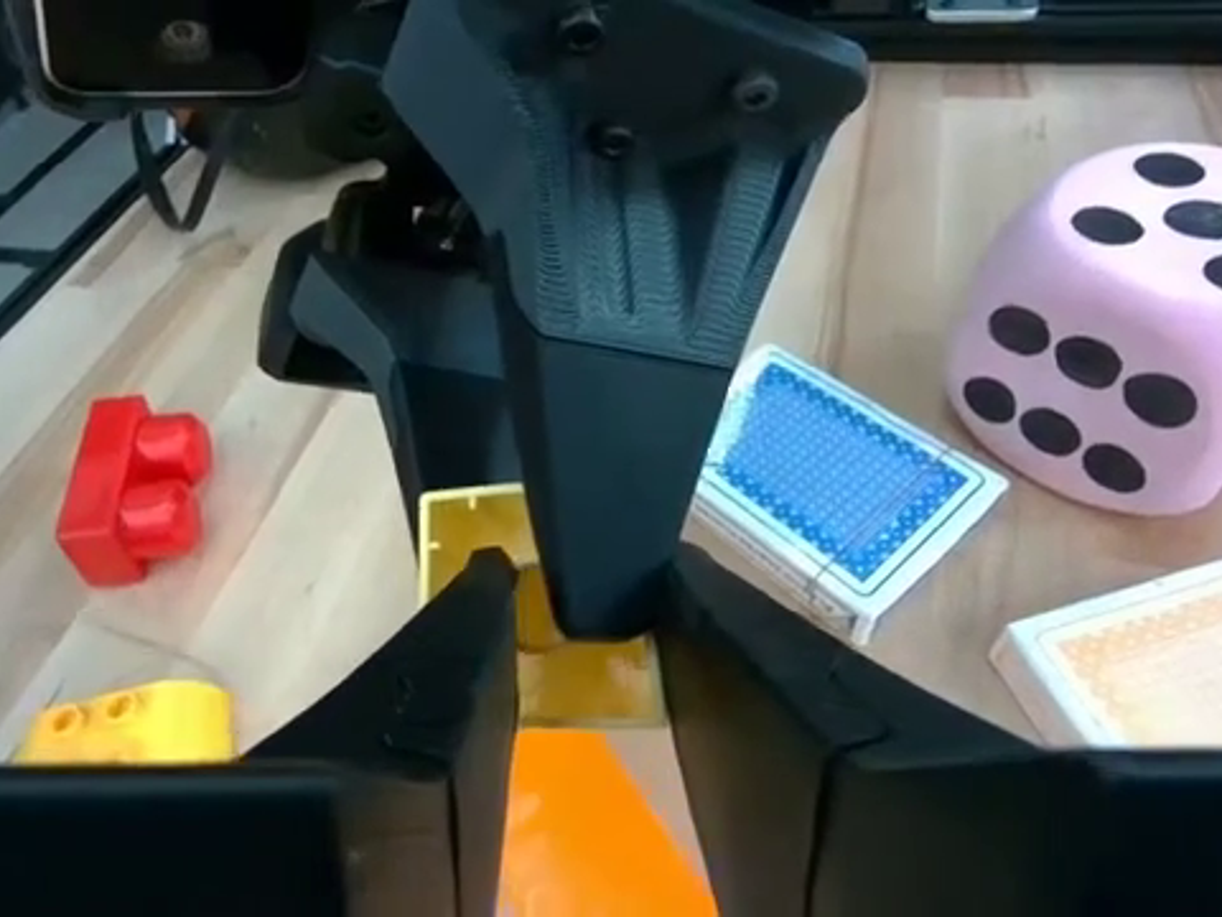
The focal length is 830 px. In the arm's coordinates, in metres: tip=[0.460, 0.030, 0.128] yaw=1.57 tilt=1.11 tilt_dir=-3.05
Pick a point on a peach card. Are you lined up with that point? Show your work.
Peach card: at (1172, 666)
Where the gripper would land if lowered straight down: (599, 595)
Offset right in the image: about 0.132 m
Offset up in the image: about 0.039 m (as if seen from straight overhead; perspective puts the point's pixel below the landing spot)
Image right, in the arm's axes = (cos(yaw), sin(yaw)) = (cos(1.57), sin(1.57)) = (0.001, 1.000)
Image up, in the arm's axes = (-sin(yaw), cos(yaw)) = (-1.000, 0.001)
Move = offset right * image right + offset up * image up = 0.132 * (0.001, 1.000) + 0.039 * (-1.000, 0.001) = (-0.039, 0.132) m
New position = tip + move = (0.460, 0.030) + (-0.039, 0.132) = (0.421, 0.162) m
Length of the move = sqrt((-0.039)^2 + 0.132^2) = 0.138 m
Lined up (within 0.02 m)? 0.138 >= 0.02, so no
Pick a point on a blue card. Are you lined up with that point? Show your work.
Blue card: at (828, 485)
Where the gripper would land if lowered straight down: (599, 595)
Offset right in the image: about 0.064 m
Offset up in the image: about 0.104 m
Image right, in the arm's axes = (cos(yaw), sin(yaw)) = (cos(1.57), sin(1.57)) = (0.001, 1.000)
Image up, in the arm's axes = (-sin(yaw), cos(yaw)) = (-1.000, 0.001)
Move = offset right * image right + offset up * image up = 0.064 * (0.001, 1.000) + 0.104 * (-1.000, 0.001) = (-0.104, 0.064) m
New position = tip + move = (0.460, 0.030) + (-0.104, 0.064) = (0.356, 0.094) m
Length of the move = sqrt((-0.104)^2 + 0.064^2) = 0.122 m
Lined up (within 0.02 m)? 0.122 >= 0.02, so no
